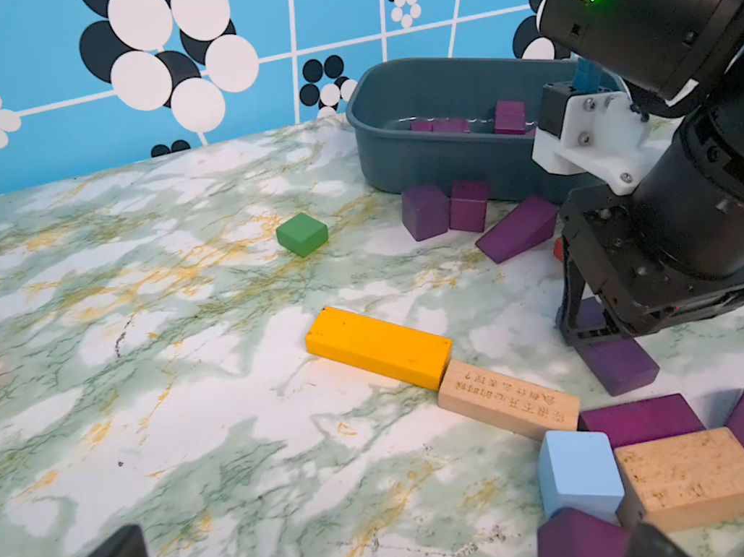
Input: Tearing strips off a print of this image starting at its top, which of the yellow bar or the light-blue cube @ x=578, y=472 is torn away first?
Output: the yellow bar
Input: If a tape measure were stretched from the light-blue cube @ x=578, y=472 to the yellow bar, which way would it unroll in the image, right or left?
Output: left
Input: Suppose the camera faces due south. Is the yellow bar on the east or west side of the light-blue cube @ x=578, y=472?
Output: east
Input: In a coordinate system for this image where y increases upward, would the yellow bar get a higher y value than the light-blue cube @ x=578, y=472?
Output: yes
